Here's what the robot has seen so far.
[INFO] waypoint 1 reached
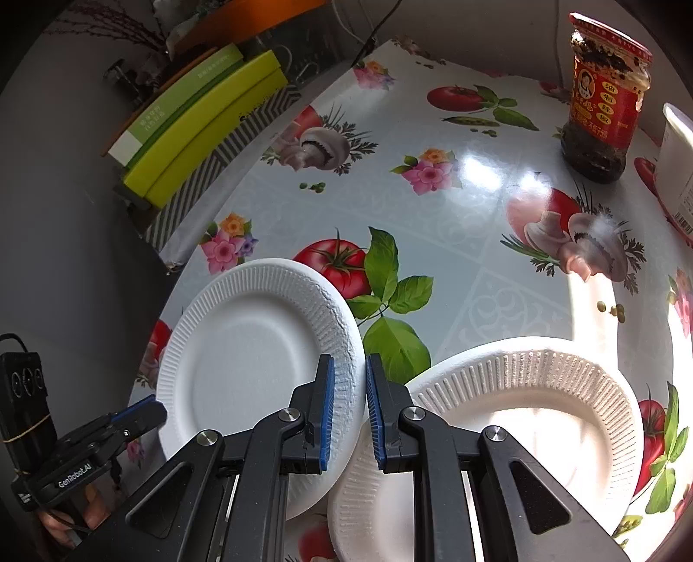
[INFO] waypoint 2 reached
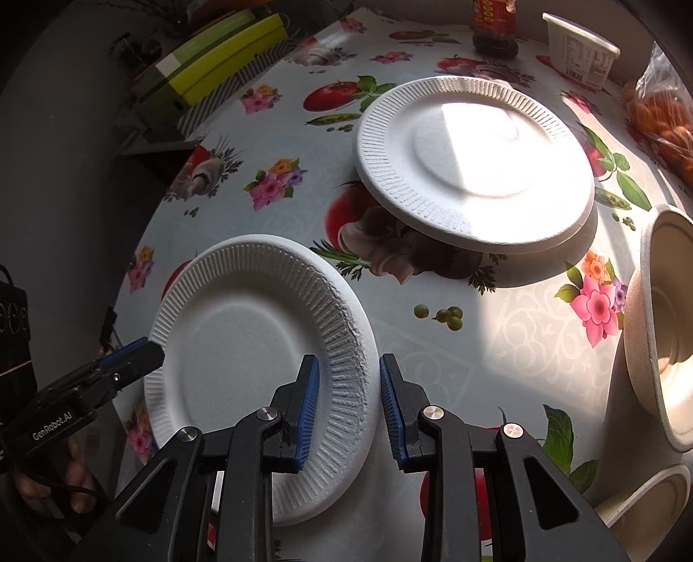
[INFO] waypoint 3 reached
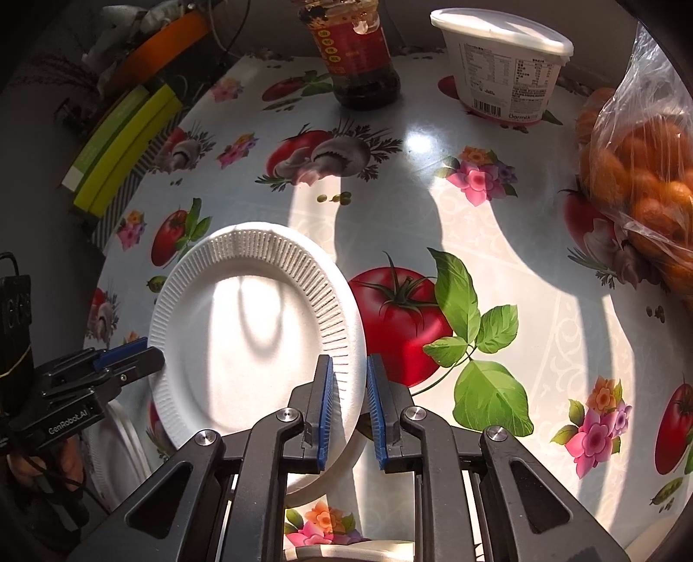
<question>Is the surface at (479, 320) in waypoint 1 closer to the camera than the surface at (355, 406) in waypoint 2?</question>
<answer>Nope</answer>
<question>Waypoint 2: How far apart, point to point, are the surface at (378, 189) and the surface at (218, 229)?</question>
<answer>14.0 centimetres</answer>
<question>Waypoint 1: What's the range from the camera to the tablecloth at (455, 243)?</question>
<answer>15.6 centimetres</answer>
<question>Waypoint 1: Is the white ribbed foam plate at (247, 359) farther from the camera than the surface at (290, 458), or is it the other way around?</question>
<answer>The white ribbed foam plate at (247, 359)</answer>
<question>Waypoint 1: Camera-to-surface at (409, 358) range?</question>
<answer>14.0 centimetres</answer>
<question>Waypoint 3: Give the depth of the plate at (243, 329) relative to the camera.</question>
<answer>16.0 centimetres</answer>
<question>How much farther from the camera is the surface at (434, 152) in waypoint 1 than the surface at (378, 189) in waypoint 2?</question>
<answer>4.4 centimetres</answer>
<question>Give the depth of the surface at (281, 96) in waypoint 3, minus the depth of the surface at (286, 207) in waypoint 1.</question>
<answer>5.1 centimetres</answer>
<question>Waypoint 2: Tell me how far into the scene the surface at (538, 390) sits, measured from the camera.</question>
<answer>10.1 centimetres</answer>
